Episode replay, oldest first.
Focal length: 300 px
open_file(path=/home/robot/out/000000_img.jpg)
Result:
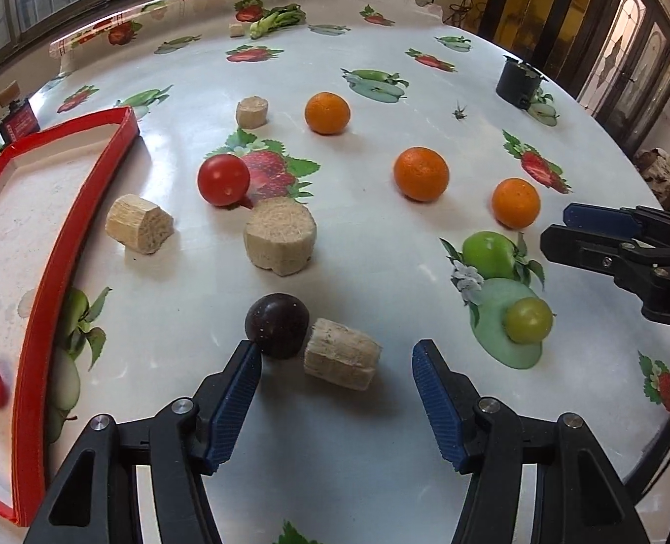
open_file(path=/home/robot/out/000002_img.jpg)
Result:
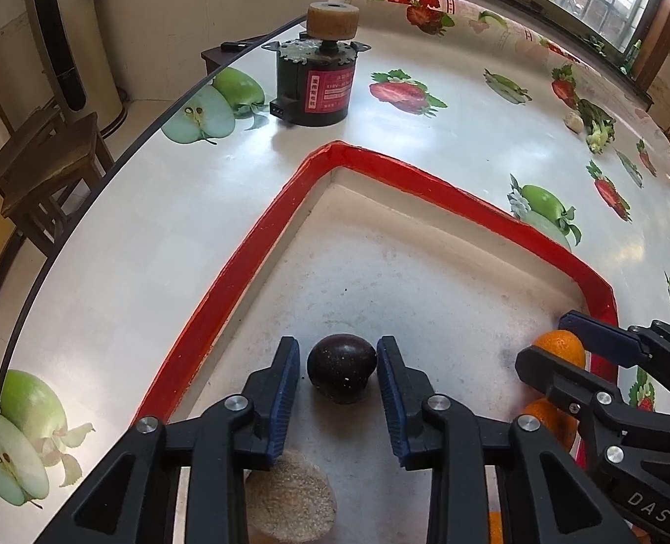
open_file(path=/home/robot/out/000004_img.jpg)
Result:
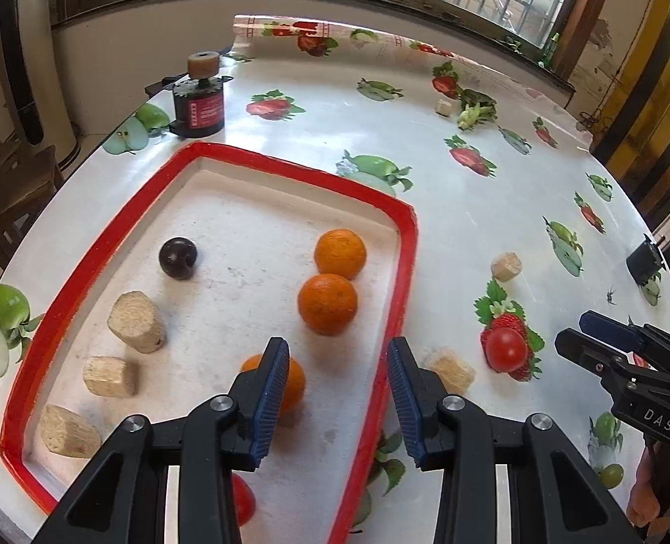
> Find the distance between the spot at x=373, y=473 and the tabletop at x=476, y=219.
25.4 centimetres
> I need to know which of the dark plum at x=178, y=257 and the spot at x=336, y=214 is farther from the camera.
the spot at x=336, y=214
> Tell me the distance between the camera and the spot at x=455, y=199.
29.7 centimetres
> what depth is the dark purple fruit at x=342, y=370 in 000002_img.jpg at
10.6 centimetres
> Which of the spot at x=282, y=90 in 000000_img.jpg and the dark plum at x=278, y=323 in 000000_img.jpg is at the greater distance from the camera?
the spot at x=282, y=90 in 000000_img.jpg
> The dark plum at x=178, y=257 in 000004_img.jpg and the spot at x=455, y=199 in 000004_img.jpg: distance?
26.6 centimetres
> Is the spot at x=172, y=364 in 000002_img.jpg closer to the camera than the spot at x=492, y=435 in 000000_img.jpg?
no
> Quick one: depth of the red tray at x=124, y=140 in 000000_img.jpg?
17.5 centimetres
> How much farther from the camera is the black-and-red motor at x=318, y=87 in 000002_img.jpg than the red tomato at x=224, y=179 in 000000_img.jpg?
2.4 centimetres
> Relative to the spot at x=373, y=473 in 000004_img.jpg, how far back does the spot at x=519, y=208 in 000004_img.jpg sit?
17.4 centimetres
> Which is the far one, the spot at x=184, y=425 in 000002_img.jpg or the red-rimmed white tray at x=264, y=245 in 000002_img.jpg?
the red-rimmed white tray at x=264, y=245 in 000002_img.jpg
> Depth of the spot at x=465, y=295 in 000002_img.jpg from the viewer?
15.2 centimetres
